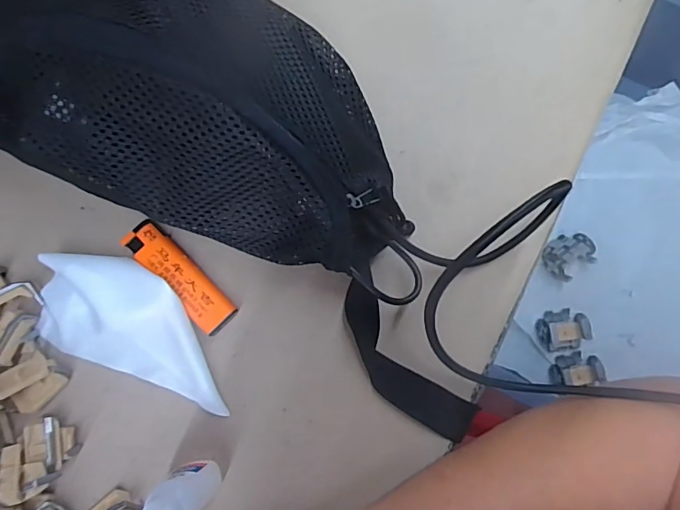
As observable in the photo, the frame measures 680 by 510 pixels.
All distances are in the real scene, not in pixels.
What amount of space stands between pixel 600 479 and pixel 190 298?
238 millimetres

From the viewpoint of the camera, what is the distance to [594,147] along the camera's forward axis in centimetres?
58.1

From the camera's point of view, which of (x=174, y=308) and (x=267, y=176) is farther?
(x=174, y=308)

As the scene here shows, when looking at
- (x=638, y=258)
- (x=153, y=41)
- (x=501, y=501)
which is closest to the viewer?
(x=153, y=41)

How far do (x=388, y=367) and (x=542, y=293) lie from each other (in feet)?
1.13

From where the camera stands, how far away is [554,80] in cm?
31.6

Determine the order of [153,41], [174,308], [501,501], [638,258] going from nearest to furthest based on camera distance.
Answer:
[153,41], [501,501], [174,308], [638,258]

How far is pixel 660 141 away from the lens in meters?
0.57

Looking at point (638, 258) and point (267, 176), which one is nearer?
point (267, 176)

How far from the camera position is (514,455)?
0.836ft

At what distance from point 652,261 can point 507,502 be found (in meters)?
0.45

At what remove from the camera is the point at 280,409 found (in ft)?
0.96

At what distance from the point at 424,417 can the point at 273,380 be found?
0.09m

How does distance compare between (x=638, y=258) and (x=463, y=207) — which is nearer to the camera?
(x=463, y=207)

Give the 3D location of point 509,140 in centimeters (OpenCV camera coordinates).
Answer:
(10.8, -7.3, 31.4)

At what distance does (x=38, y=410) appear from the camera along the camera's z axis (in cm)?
28.6

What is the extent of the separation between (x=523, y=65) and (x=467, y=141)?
6.2cm

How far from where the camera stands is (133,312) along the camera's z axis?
0.915 feet

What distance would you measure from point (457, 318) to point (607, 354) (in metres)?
0.36

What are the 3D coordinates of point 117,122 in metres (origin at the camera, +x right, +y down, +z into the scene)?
(-0.103, -0.061, 0.217)

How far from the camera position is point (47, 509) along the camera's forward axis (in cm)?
27.2

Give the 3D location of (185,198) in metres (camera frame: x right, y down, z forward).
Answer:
(-0.078, -0.029, 0.240)

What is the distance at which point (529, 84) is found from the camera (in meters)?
0.32
